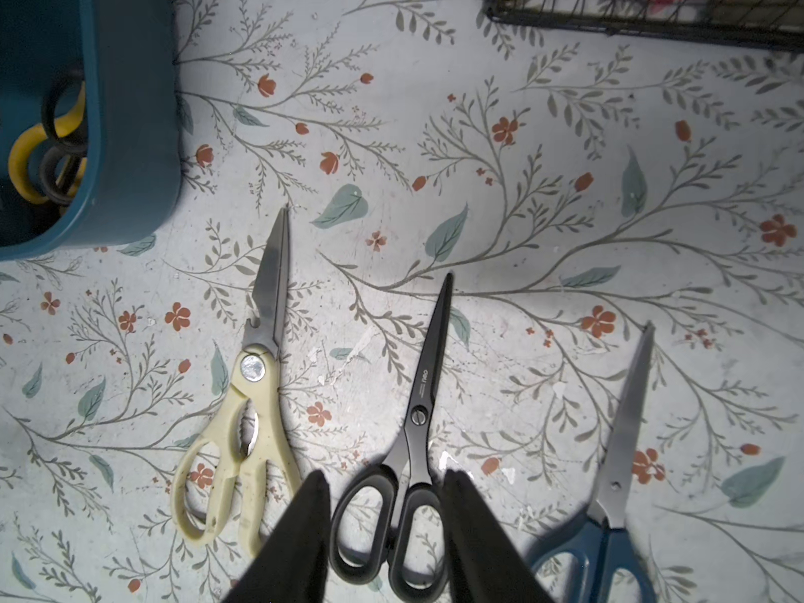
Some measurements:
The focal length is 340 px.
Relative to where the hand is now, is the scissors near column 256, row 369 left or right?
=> The answer is left.
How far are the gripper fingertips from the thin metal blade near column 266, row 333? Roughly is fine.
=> Around 5 inches to the thin metal blade near column 266, row 333.
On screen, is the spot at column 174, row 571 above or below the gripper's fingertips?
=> In the shot, the spot at column 174, row 571 is below the gripper's fingertips.
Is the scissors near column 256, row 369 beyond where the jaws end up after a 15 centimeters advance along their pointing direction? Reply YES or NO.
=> NO
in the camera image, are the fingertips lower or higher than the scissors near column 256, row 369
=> The fingertips are lower in the camera image.
